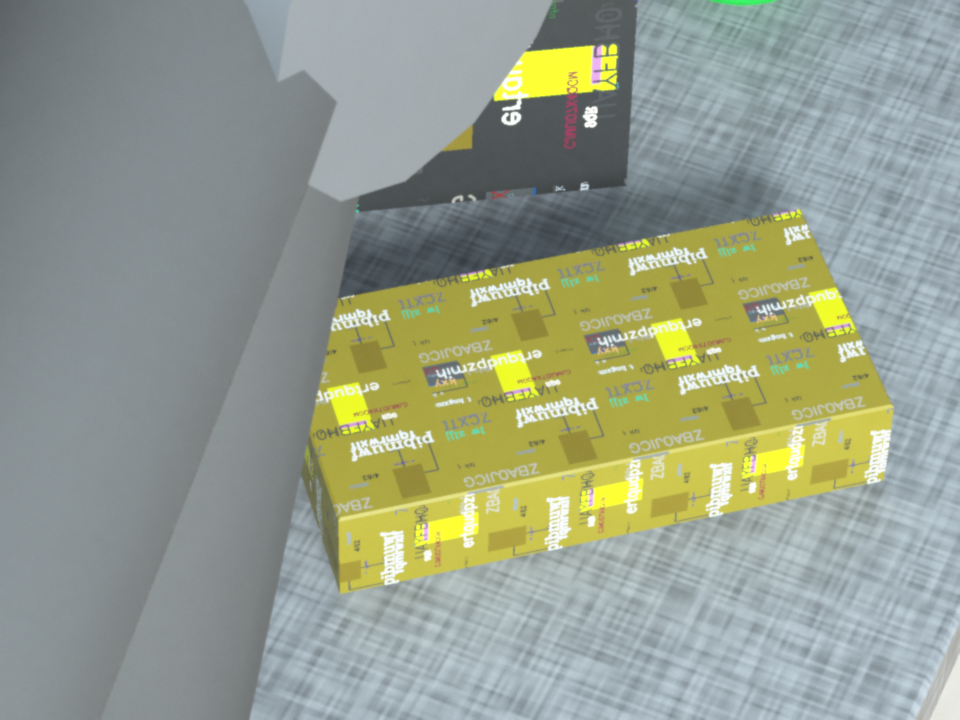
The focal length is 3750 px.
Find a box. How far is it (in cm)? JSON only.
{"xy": [588, 400], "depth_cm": 113.8}
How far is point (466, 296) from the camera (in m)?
1.167
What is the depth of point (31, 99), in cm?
67.7
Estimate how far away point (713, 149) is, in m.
1.263
